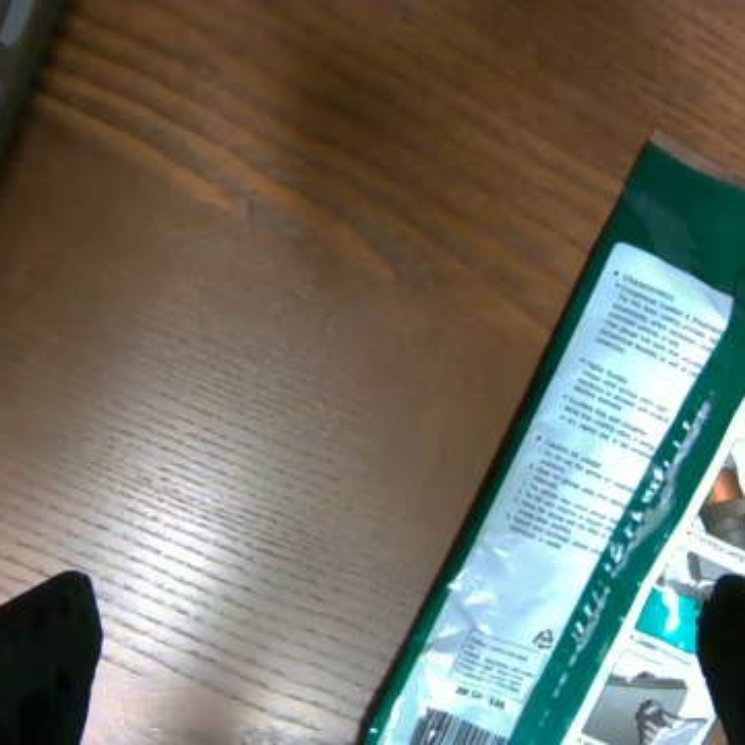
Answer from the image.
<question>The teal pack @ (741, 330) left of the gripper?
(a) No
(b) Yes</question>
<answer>a</answer>
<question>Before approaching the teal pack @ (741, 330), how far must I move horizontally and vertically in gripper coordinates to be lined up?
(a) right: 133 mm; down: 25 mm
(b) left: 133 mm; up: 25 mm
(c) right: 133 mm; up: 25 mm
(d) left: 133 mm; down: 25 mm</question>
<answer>a</answer>
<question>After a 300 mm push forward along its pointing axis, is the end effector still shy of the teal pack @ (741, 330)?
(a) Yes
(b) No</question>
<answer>b</answer>
